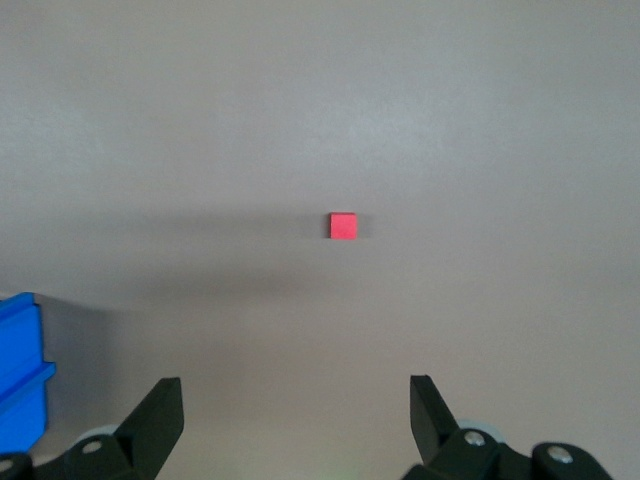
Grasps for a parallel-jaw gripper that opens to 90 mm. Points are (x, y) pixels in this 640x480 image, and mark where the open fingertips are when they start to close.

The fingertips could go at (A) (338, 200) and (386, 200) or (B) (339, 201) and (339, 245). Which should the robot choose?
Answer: B

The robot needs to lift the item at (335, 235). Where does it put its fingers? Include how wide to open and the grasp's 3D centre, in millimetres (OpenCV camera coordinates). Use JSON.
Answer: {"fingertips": [[323, 223], [361, 223]], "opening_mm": 56, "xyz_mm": [30, -26, 575]}

